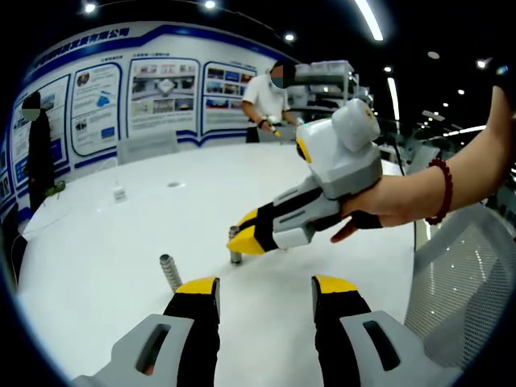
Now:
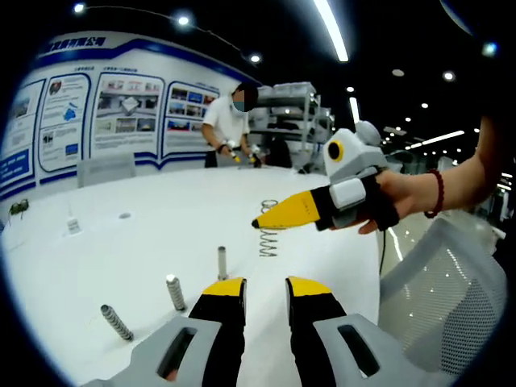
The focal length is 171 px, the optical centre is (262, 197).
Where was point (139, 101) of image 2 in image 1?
[175, 83]
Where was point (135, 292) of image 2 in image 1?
[188, 248]
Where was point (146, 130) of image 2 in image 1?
[184, 109]
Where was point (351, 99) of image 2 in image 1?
[389, 79]
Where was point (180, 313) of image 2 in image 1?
[233, 265]
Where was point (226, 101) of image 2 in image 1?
[265, 79]
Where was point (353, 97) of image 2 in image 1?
[391, 78]
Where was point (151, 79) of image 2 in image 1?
[185, 61]
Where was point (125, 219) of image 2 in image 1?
[174, 187]
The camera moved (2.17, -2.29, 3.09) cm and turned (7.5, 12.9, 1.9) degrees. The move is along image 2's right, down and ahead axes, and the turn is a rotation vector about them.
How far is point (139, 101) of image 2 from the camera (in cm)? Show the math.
Same point in image 1: (175, 83)
Lens distortion: too large to triangulate
Depth by eye ≈ 144.7 cm
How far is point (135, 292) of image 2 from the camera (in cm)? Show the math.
Same point in image 1: (188, 248)
Lens distortion: too large to triangulate
Depth by eye ≈ 16.6 cm
